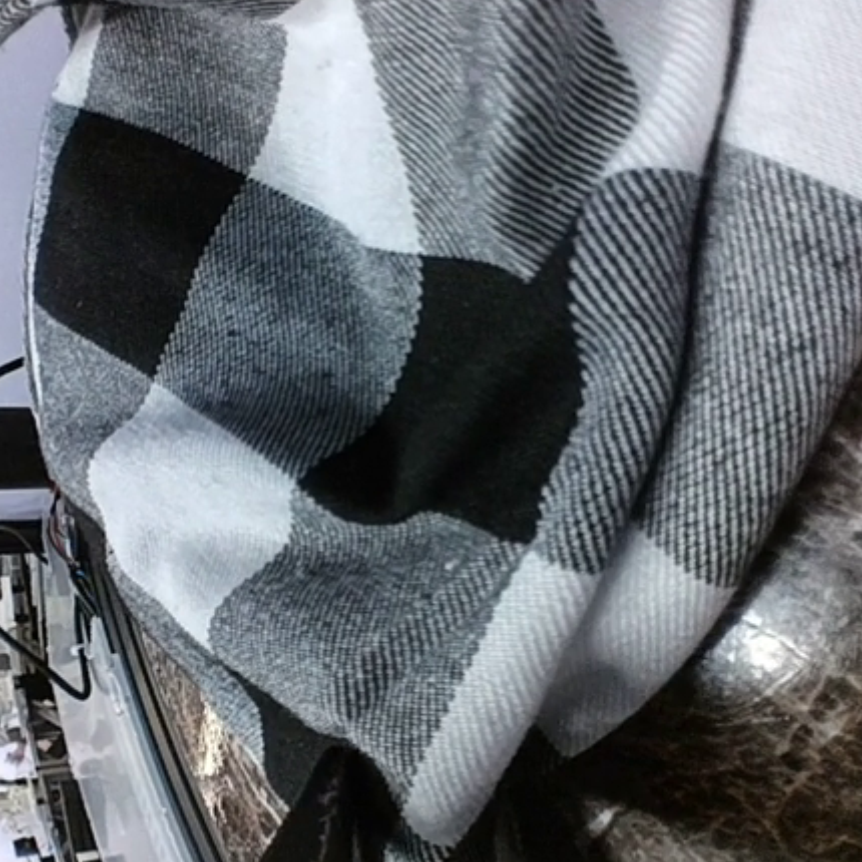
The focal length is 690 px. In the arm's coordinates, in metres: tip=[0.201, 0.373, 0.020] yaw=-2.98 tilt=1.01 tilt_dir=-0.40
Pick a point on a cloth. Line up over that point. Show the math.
Cloth: pixel (462, 267)
Where the gripper would land: (481, 752)
Gap right in the image ≈ 0.022 m (measured parallel to the ground, though from here the point appears left of the landing spot)
Gap up in the image ≈ 0.068 m
Image right, in the arm's axes = (cos(yaw), sin(yaw)) = (cos(-2.98), sin(-2.98)) = (-0.987, -0.161)
Image up, in the arm's axes = (-sin(yaw), cos(yaw)) = (0.161, -0.987)
Move = gap right · image right + gap up · image up = 0.022 · (-0.987, -0.161) + 0.068 · (0.161, -0.987) = (-0.011, -0.071) m
New position = tip + move = (0.201, 0.373) + (-0.011, -0.071) = (0.190, 0.302) m
Length of the move = √((-0.011)² + (-0.071)²) = 0.072 m
Lined up already (within 0.02 m)? 0.072 ≥ 0.02, so no
